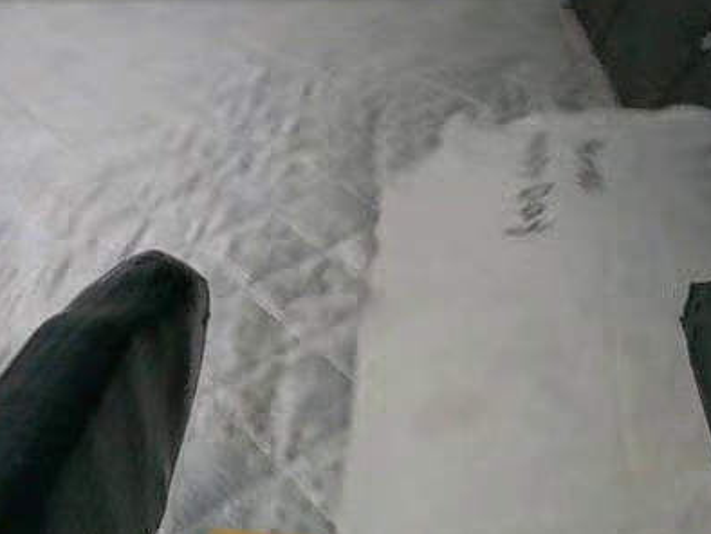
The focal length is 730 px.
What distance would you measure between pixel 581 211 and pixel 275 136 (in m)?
0.546

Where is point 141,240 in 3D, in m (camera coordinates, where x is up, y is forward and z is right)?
(0.028, 0.787, -0.224)

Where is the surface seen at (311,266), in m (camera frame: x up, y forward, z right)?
(0.001, 0.744, -0.043)

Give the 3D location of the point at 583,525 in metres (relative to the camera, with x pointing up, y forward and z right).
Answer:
(-0.119, 0.332, 0.105)

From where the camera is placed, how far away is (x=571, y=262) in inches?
17.89

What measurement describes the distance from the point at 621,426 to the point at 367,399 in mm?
174

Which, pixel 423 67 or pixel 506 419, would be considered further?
pixel 423 67

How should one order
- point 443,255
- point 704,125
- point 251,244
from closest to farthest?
point 443,255
point 704,125
point 251,244

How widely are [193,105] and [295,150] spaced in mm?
204

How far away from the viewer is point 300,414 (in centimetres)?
59.5

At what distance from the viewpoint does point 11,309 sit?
0.709 metres

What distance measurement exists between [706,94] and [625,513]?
19.24 inches

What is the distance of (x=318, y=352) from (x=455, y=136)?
239 mm

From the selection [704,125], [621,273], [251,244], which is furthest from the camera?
[251,244]

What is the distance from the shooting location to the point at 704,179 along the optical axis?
1.720 ft

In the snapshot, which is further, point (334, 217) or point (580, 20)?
point (580, 20)

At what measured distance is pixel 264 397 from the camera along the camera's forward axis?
610 millimetres

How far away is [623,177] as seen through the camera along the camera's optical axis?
1.697ft

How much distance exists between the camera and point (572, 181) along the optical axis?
20.59 inches

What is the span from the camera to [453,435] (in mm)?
401

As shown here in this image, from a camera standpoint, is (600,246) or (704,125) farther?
(704,125)

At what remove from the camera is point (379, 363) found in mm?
494

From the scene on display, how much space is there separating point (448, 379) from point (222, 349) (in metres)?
0.282
